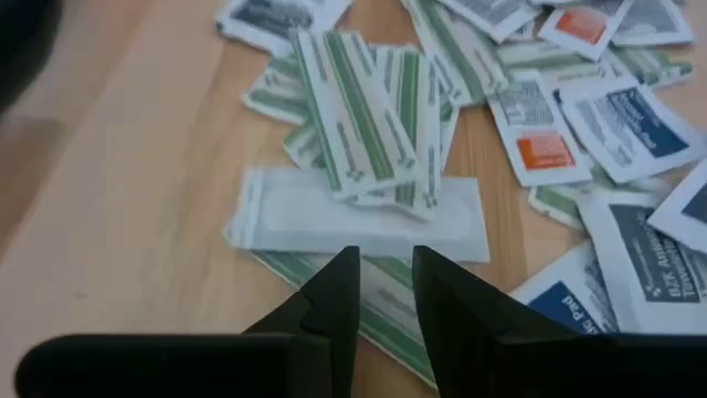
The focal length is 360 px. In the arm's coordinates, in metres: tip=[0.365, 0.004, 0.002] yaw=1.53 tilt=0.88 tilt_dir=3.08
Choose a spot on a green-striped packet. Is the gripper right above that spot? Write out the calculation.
Green-striped packet: at (367, 147)
Spot straight below the gripper: (385, 277)
Offset right in the image ≈ -0.005 m
Offset up in the image ≈ 0.051 m
Image right, in the arm's axes = (cos(yaw), sin(yaw)) = (cos(1.53), sin(1.53)) = (0.041, 0.999)
Image up, in the arm's axes = (-sin(yaw), cos(yaw)) = (-0.999, 0.041)
Move = offset right * image right + offset up * image up = -0.005 * (0.041, 0.999) + 0.051 * (-0.999, 0.041) = (-0.051, -0.003) m
Target = tip + move = (0.365, 0.004) + (-0.051, -0.003) = (0.314, 0.001) m
Length of the move = sqrt((-0.051)^2 + (-0.003)^2) = 0.051 m
Lined up (within 0.02 m)? 0.051 >= 0.02, so no
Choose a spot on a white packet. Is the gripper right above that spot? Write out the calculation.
White packet: at (654, 271)
Spot straight below the gripper: (385, 277)
Offset right in the image ≈ 0.093 m
Offset up in the image ≈ 0.002 m
Image right, in the arm's axes = (cos(yaw), sin(yaw)) = (cos(1.53), sin(1.53)) = (0.041, 0.999)
Image up, in the arm's axes = (-sin(yaw), cos(yaw)) = (-0.999, 0.041)
Move = offset right * image right + offset up * image up = 0.093 * (0.041, 0.999) + 0.002 * (-0.999, 0.041) = (0.002, 0.093) m
Target = tip + move = (0.365, 0.004) + (0.002, 0.093) = (0.367, 0.097) m
Length of the move = sqrt(0.002^2 + 0.093^2) = 0.093 m
Lined up (within 0.02 m)? 0.093 >= 0.02, so no
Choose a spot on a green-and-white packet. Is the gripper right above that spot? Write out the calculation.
Green-and-white packet: at (460, 49)
Spot straight below the gripper: (385, 277)
Offset right in the image ≈ 0.040 m
Offset up in the image ≈ 0.111 m
Image right, in the arm's axes = (cos(yaw), sin(yaw)) = (cos(1.53), sin(1.53)) = (0.041, 0.999)
Image up, in the arm's axes = (-sin(yaw), cos(yaw)) = (-0.999, 0.041)
Move = offset right * image right + offset up * image up = 0.040 * (0.041, 0.999) + 0.111 * (-0.999, 0.041) = (-0.109, 0.045) m
Target = tip + move = (0.365, 0.004) + (-0.109, 0.045) = (0.256, 0.049) m
Length of the move = sqrt((-0.109)^2 + 0.045^2) = 0.118 m
Lined up (within 0.02 m)? 0.118 >= 0.02, so no
